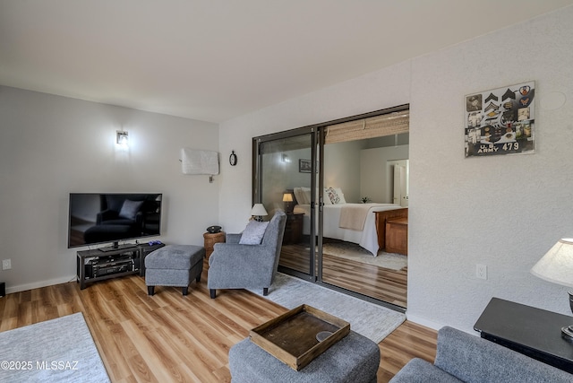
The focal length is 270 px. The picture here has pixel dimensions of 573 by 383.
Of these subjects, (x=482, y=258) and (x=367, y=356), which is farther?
(x=482, y=258)

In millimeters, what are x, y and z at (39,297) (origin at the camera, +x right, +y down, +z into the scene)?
(-2818, 1207, 3125)

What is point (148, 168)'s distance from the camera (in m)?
4.29

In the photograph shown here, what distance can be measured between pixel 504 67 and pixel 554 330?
181cm

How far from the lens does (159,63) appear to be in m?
2.64

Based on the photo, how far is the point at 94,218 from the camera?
141 inches

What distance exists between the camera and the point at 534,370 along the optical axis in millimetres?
1054

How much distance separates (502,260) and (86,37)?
3.68 metres

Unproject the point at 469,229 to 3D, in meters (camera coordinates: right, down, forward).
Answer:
(1.51, 0.31, 2.25)

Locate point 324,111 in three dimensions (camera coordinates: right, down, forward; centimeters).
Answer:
(47, -98, 337)

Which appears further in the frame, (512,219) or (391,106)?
(391,106)

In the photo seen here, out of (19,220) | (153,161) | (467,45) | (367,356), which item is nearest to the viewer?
(367,356)

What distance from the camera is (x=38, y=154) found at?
340cm

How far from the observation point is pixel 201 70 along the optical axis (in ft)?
9.24

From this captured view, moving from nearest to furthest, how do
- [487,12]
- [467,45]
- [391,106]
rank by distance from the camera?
1. [487,12]
2. [467,45]
3. [391,106]

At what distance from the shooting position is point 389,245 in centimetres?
490

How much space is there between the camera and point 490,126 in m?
2.13

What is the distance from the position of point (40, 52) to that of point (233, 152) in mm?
2747

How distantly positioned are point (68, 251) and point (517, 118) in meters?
5.07

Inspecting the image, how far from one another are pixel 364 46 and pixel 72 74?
298 cm

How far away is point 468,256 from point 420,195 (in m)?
0.63

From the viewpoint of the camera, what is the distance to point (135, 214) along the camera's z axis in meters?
3.89

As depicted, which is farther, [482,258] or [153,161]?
[153,161]
